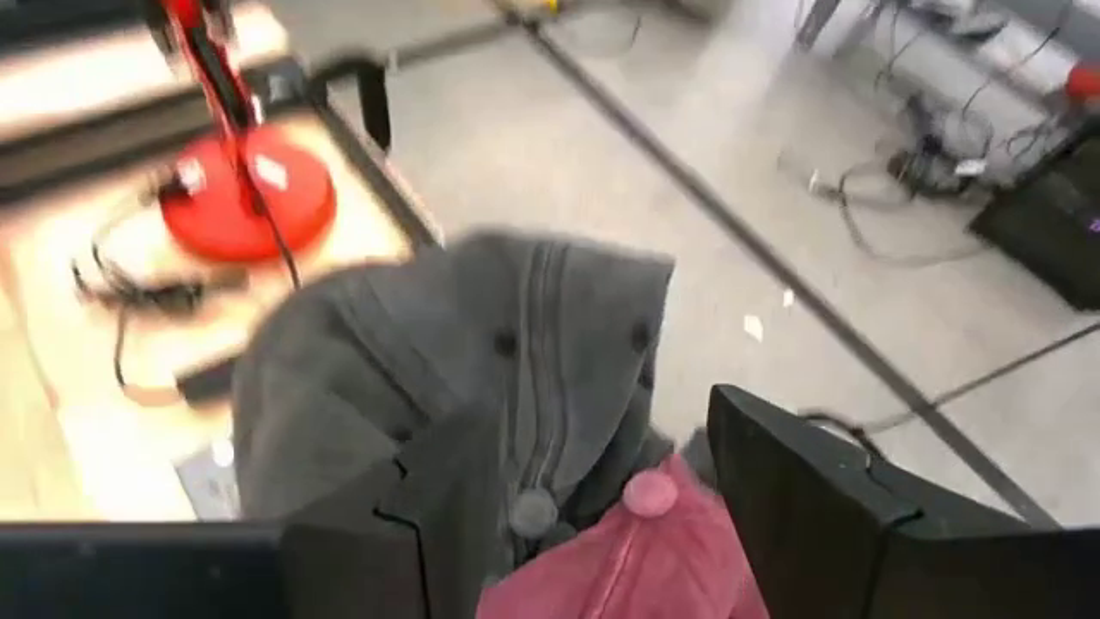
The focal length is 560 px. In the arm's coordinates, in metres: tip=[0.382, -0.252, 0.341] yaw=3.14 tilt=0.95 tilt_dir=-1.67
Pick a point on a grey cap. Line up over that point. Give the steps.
Grey cap: at (464, 353)
Going straight down, the gripper lands at: (505, 602)
Gap right in the image ≈ -0.032 m
Gap up in the image ≈ 0.056 m
Image right, in the arm's axes = (cos(yaw), sin(yaw)) = (cos(3.14), sin(3.14)) = (-1.000, 0.002)
Image up, in the arm's axes = (-sin(yaw), cos(yaw)) = (-0.002, -1.000)
Move = gap right × image right + gap up × image up = -0.032 × (-1.000, 0.002) + 0.056 × (-0.002, -1.000) = (0.032, -0.056) m
Goal = tip + move = (0.382, -0.252) + (0.032, -0.056) = (0.414, -0.308) m
Length of the move = √(0.032² + (-0.056)²) = 0.064 m
Already lined up (within 0.02 m)? 0.064 ≥ 0.02, so no
